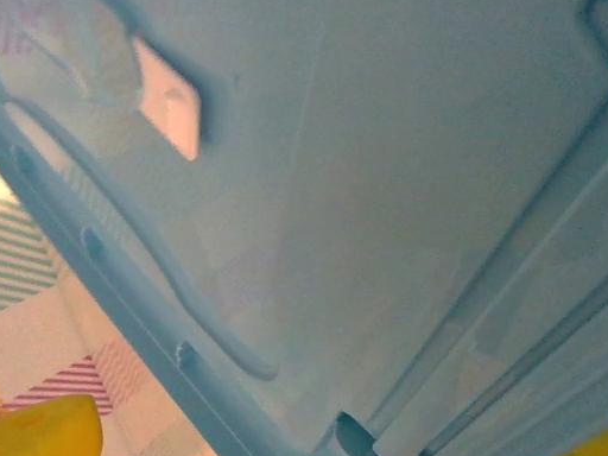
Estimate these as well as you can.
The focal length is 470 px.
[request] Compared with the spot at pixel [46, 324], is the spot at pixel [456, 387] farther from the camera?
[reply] no
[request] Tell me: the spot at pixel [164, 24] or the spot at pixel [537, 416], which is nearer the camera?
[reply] the spot at pixel [537, 416]
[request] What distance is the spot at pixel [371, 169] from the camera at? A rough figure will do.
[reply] 8 cm
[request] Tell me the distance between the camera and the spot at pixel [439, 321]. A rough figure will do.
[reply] 9 cm
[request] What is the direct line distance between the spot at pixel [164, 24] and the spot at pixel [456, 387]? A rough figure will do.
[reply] 10 cm
